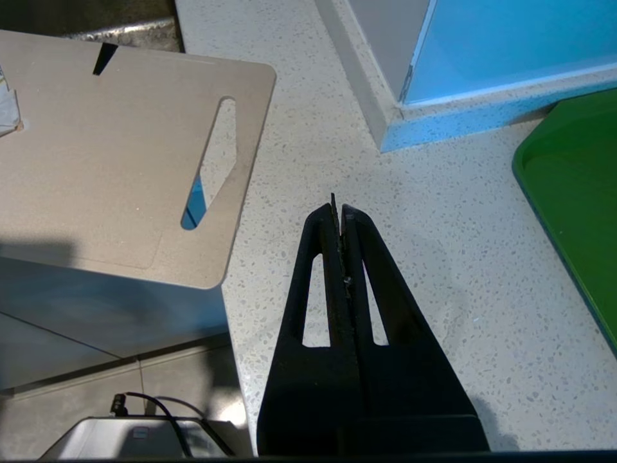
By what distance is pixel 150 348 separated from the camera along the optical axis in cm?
103.2

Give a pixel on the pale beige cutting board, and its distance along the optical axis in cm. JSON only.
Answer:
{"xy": [61, 173], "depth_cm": 37.4}

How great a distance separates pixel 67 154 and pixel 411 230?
1.056 feet

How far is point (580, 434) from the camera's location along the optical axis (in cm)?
30.3

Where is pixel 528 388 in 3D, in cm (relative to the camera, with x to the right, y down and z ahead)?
(16.5, 11.8, 31.5)

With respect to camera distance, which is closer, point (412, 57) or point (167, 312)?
point (412, 57)

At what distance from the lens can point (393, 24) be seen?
1.083 feet

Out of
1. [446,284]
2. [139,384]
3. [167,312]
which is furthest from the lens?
[139,384]

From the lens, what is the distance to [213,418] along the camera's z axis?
109.6 centimetres

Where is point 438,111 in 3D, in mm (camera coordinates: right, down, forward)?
(113, -105, 366)

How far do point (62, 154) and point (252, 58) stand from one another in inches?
8.32

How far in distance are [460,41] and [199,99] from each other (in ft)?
0.801

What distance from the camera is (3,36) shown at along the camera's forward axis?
44.0 cm

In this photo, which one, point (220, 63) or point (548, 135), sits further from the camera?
point (220, 63)

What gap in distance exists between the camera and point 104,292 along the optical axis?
623mm

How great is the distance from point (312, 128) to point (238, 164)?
0.263ft

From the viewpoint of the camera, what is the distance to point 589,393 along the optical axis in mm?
315

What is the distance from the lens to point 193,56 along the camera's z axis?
1.430ft
